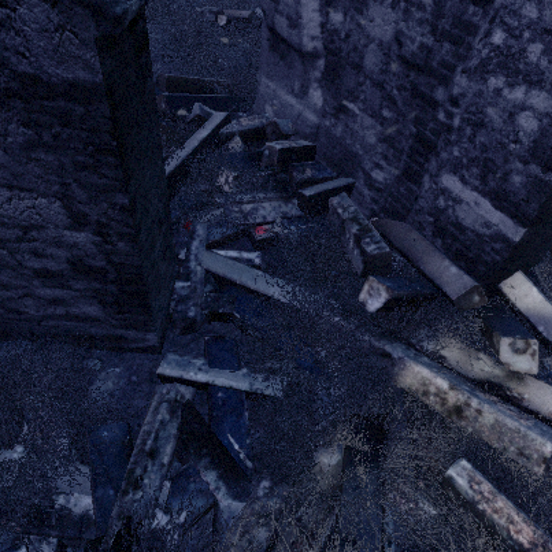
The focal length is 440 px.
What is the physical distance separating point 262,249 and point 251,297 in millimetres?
681

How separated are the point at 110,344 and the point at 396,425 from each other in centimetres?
193

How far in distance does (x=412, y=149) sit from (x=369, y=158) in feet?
1.69

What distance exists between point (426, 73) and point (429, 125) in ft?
1.16

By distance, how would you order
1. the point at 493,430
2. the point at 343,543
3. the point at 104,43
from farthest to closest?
1. the point at 493,430
2. the point at 343,543
3. the point at 104,43

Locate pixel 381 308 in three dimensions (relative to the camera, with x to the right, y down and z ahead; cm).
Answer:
(71, 21, 291)

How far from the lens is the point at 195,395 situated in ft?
8.97

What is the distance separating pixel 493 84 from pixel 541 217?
892 mm

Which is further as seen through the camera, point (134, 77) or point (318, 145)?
point (318, 145)

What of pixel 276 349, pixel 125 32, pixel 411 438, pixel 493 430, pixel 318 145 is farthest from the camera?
pixel 318 145

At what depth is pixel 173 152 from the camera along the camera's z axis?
4188 millimetres

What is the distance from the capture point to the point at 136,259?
2383 millimetres

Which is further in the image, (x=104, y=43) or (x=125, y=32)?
(x=125, y=32)

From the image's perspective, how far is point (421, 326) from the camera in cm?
296

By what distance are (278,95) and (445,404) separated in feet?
11.3

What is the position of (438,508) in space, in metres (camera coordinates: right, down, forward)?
(0.87, 1.24, 2.35)

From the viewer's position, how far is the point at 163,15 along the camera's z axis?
275 inches

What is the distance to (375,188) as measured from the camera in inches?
150

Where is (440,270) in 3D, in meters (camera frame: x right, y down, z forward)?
(1.19, -0.04, 3.11)

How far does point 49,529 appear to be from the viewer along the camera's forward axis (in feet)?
7.17

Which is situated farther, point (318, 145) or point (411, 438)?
point (318, 145)

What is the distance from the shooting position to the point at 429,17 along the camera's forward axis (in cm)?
284

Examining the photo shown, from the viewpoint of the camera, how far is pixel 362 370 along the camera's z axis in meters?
2.80
